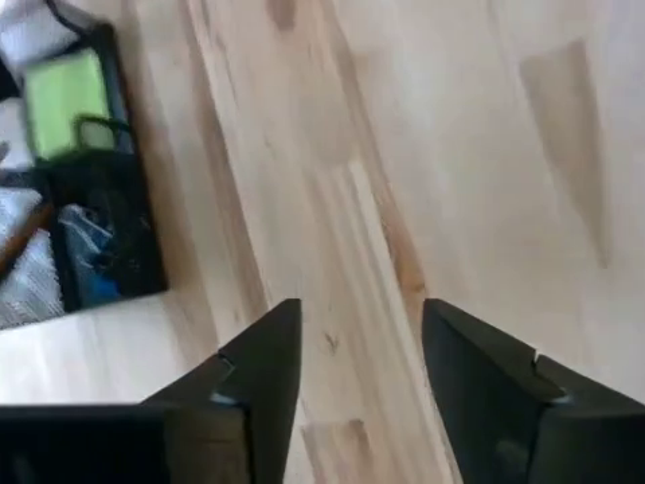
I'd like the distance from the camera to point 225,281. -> 30.1 centimetres
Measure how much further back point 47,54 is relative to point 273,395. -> 27.1 centimetres
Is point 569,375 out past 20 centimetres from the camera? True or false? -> false
